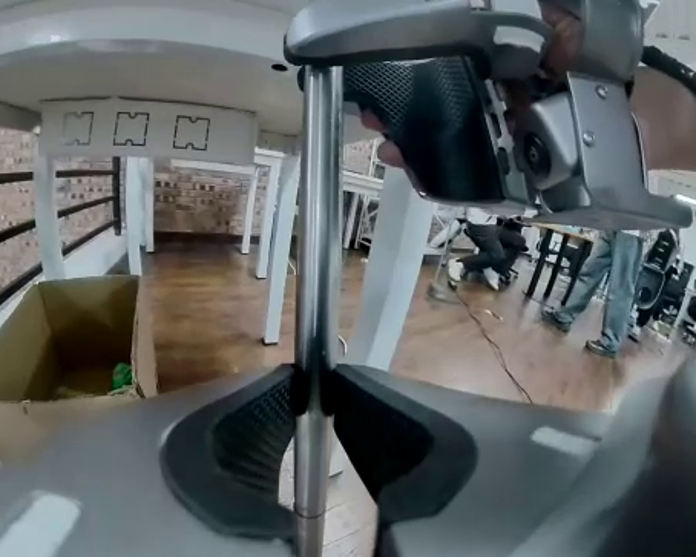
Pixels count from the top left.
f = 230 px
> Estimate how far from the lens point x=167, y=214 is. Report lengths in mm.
1441 mm, roughly.
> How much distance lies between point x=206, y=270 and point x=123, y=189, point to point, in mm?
roughly 976 mm
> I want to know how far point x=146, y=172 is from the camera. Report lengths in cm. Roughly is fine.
Depth: 107 cm.
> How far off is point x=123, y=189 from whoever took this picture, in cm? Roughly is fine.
I'd estimate 115 cm.
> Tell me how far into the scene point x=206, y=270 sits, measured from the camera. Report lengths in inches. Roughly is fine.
The depth is 49 in.
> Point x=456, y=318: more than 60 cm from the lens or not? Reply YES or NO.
YES
